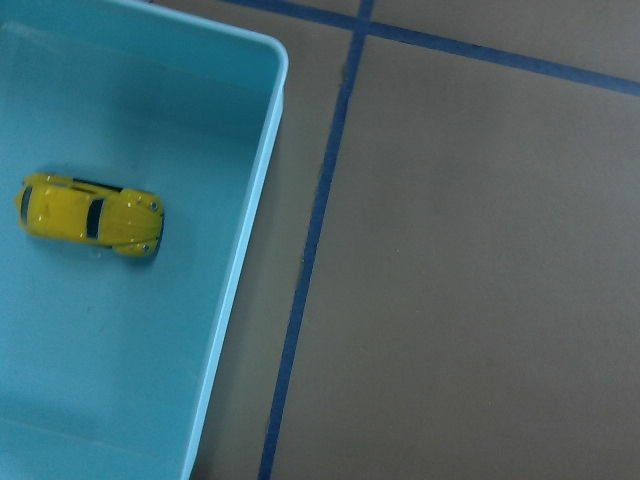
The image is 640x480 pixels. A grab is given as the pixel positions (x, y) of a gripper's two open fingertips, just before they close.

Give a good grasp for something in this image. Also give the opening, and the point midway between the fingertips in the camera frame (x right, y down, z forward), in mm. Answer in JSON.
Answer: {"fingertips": [[84, 252], [99, 170]], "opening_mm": 64, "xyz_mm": [-175, -20, 352]}

